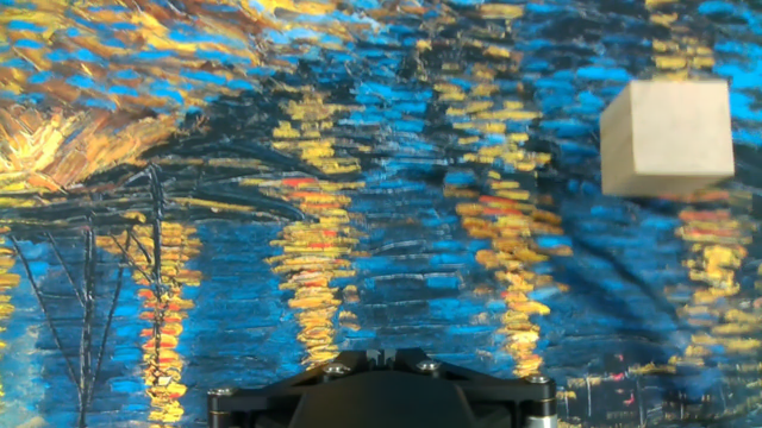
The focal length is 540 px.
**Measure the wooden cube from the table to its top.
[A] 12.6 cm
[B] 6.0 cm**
B

